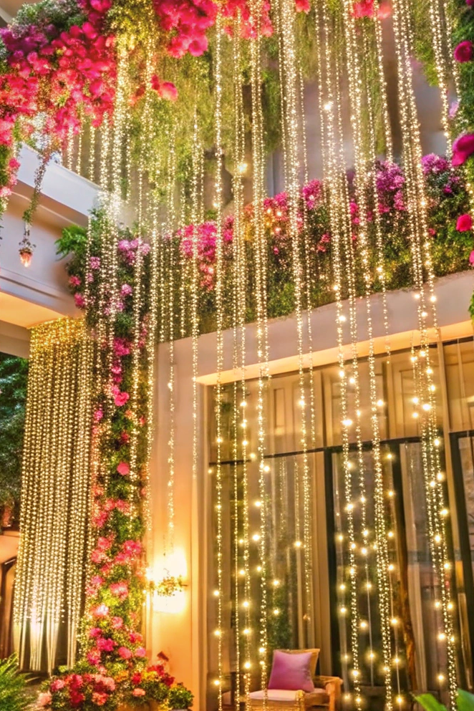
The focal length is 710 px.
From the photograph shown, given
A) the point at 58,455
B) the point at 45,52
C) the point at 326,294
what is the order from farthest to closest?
the point at 58,455
the point at 326,294
the point at 45,52

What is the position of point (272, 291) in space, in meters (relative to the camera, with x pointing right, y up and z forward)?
(0.39, 0.72, 7.83)

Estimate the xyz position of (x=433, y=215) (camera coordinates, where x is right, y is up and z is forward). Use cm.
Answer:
(190, 135, 678)

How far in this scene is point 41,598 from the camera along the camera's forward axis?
8615 mm

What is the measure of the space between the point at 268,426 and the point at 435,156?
3.42 metres

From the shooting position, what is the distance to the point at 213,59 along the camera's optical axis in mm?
7429

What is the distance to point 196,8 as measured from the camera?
17.6 feet

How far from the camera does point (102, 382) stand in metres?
8.62

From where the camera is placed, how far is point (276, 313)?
7785mm

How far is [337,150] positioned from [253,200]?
1226 millimetres

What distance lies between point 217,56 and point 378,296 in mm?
2761

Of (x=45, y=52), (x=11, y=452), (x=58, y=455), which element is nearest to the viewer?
(x=45, y=52)

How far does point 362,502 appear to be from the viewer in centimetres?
737

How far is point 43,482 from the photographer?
29.2 ft

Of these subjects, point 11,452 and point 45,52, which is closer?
point 45,52

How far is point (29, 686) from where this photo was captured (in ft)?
32.9

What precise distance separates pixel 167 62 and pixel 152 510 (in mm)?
4899

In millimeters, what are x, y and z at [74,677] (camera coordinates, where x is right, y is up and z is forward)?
(-1541, -3048, 6783)

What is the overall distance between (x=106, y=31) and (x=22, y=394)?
688 centimetres

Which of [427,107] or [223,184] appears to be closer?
[427,107]

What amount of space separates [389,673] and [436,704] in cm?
498

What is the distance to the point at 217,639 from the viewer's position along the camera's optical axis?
775cm

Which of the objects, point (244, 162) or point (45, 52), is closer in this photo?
point (45, 52)
